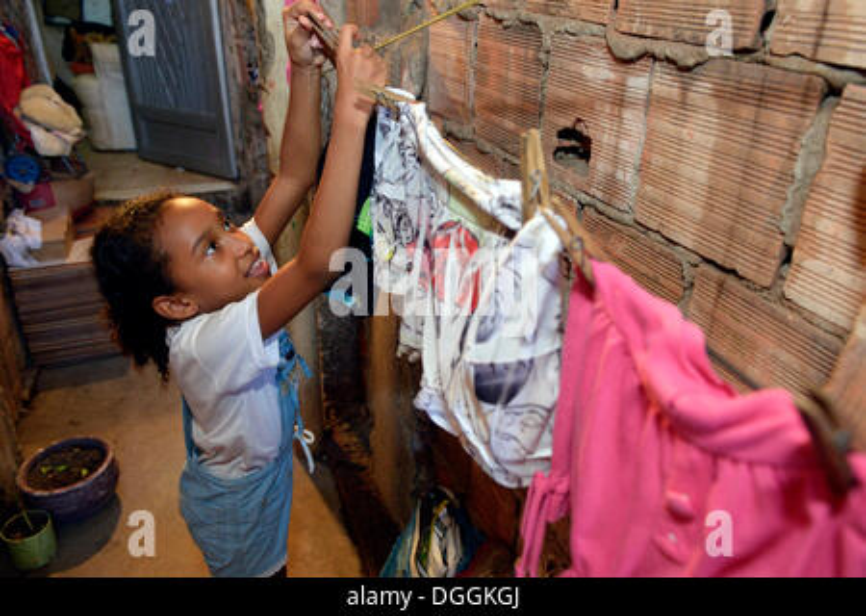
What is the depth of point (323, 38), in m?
1.12
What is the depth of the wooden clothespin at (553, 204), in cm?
65.1
